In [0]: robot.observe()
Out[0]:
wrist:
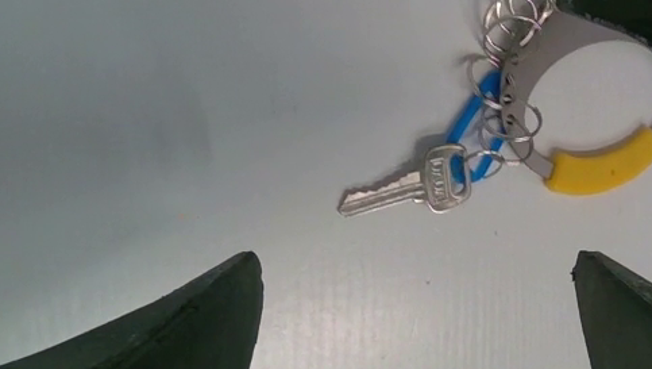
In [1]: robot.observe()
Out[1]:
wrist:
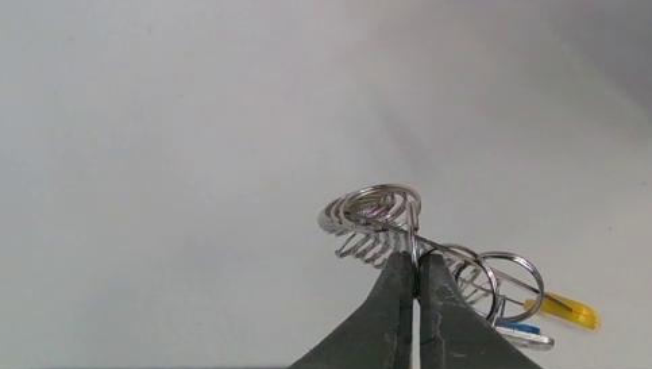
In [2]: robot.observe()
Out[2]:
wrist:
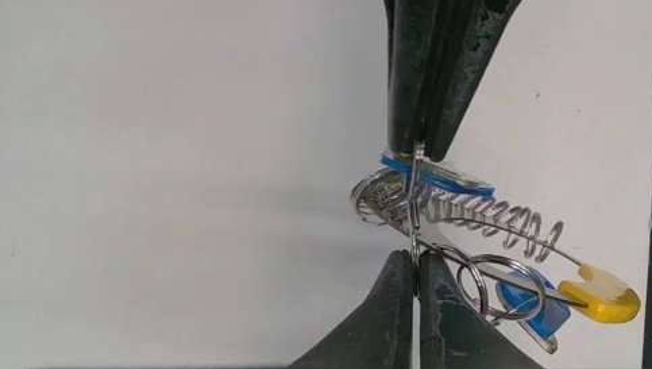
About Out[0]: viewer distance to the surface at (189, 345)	11 centimetres.
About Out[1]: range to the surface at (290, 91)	44 centimetres.
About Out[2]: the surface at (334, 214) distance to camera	40 centimetres.
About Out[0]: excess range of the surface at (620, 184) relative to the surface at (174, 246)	9 centimetres.
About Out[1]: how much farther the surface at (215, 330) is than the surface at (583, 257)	6 centimetres.
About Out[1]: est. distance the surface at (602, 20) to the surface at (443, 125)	14 centimetres.
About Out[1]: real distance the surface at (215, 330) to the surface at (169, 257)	6 centimetres.
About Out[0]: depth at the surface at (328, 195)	20 centimetres.
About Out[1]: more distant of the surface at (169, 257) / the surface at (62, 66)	The surface at (62, 66).
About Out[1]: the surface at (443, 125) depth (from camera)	40 centimetres.
